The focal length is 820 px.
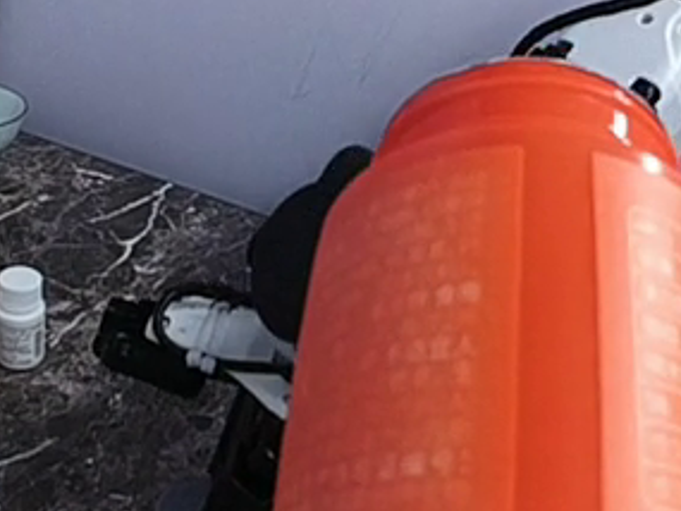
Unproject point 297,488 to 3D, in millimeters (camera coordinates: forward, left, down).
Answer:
(74, 4, 21)

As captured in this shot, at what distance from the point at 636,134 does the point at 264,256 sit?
0.721 ft

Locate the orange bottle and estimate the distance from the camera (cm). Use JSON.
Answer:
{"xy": [505, 493], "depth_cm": 6.1}

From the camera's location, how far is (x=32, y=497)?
41.5 centimetres

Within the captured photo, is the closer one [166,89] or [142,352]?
[142,352]

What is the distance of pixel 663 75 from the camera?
0.303m

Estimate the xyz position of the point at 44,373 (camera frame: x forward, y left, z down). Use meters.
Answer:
(0.508, 0.194, 0.073)

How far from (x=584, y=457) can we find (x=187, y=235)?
2.165 feet

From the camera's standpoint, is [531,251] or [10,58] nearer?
[531,251]

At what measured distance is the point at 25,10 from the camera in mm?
856

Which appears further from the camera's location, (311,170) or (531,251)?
(311,170)

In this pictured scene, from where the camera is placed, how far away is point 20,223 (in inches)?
25.92

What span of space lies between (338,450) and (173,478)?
40.9 centimetres

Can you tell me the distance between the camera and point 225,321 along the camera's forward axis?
0.341m

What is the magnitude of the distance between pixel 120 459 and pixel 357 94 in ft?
1.456

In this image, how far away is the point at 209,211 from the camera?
0.748 m

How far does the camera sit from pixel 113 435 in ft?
1.558

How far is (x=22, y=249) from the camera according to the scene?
2.045 ft
